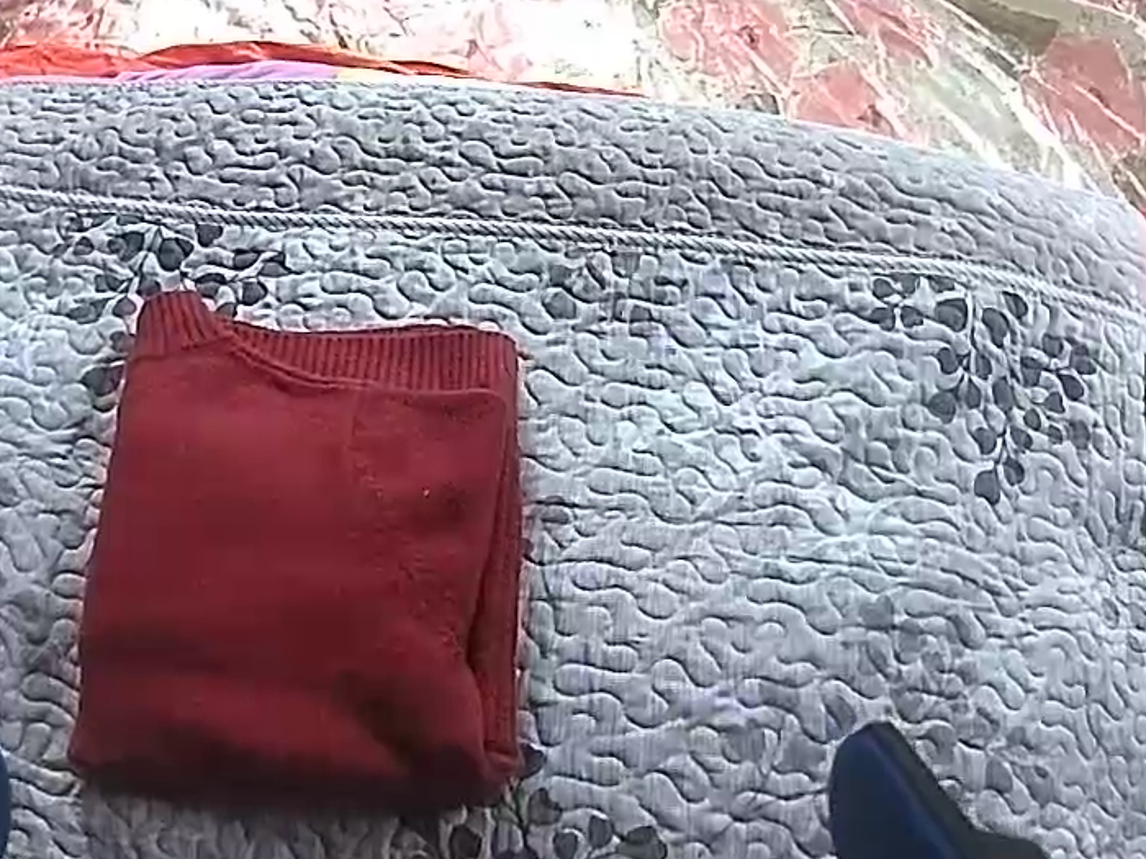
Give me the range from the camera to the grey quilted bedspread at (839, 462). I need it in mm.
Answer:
590 millimeters.
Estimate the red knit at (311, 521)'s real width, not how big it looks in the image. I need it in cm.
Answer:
23.7 centimeters.
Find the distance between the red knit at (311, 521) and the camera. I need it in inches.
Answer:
21.4 inches.
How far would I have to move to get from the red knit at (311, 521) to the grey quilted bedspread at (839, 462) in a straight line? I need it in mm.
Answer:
325 millimeters.
